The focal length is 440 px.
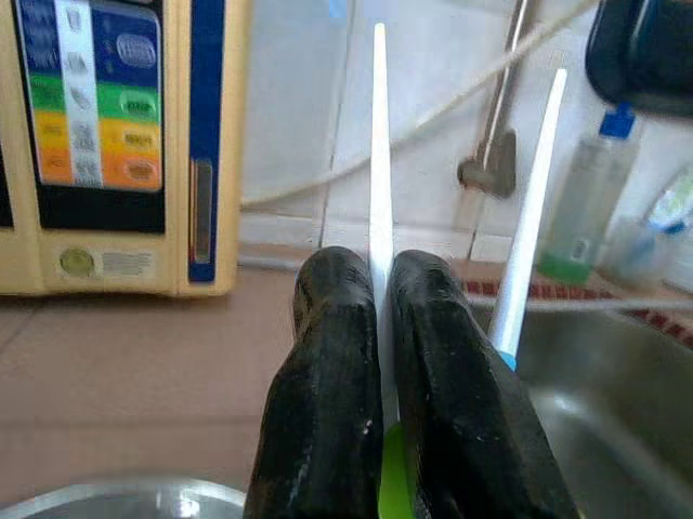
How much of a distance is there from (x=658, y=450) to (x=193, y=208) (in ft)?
1.700

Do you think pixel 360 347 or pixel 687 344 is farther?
pixel 687 344

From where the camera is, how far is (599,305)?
497 millimetres

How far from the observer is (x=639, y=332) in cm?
48.4

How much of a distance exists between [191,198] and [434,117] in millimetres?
279

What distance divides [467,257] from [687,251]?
0.849ft

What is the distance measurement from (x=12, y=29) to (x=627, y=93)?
0.540m

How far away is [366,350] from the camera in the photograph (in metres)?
0.063

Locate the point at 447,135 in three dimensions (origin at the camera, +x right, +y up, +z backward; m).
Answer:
(0.108, 0.139, -0.476)

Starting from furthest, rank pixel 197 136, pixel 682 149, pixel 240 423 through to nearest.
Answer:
pixel 682 149 → pixel 197 136 → pixel 240 423

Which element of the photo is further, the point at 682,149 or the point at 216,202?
the point at 682,149

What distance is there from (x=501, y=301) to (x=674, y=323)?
1.622 ft

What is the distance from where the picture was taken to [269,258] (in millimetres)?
409

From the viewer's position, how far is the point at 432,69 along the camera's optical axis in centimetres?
44.9

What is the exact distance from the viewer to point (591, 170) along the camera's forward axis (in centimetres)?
48.0

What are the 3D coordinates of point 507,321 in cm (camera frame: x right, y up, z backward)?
(3.2, -1.3, -8.9)

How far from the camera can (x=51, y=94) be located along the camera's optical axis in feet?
0.761

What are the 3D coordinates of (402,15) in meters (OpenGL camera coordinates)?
(0.052, 0.244, -0.425)

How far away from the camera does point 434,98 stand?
0.460m

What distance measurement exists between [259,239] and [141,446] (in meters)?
0.277

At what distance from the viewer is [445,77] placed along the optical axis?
45.5 cm

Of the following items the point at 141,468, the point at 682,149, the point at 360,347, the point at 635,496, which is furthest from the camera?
the point at 682,149

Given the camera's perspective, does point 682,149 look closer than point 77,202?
No
